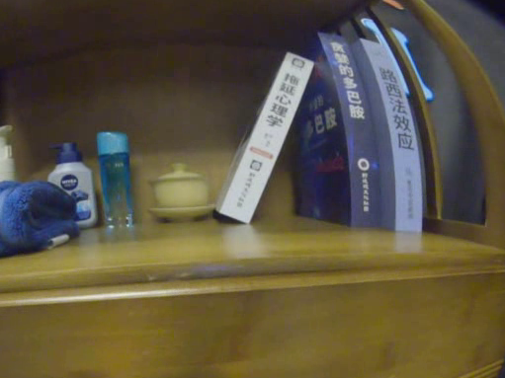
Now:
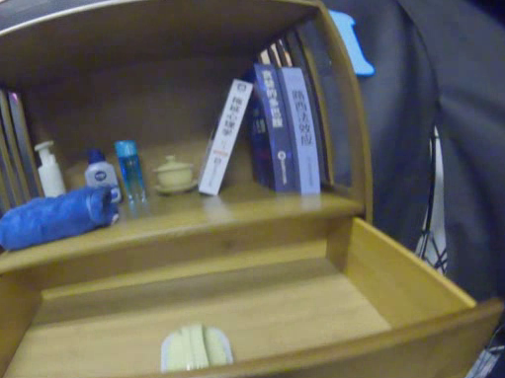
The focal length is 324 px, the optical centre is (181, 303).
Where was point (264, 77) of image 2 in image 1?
[333, 49]
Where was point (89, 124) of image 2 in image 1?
[75, 115]
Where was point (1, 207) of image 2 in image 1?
out of view
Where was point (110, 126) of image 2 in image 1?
[101, 120]
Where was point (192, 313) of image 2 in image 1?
out of view
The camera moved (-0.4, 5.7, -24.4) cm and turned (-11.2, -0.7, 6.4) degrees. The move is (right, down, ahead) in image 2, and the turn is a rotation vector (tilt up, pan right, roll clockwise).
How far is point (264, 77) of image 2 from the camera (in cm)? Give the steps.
Match in image 1: (333, 49)
Lens distortion: too large to triangulate
Depth by eye ≈ 37.6 cm
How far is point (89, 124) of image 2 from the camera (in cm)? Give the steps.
Match in image 1: (75, 115)
Lens distortion: too large to triangulate
Depth by eye ≈ 57.9 cm
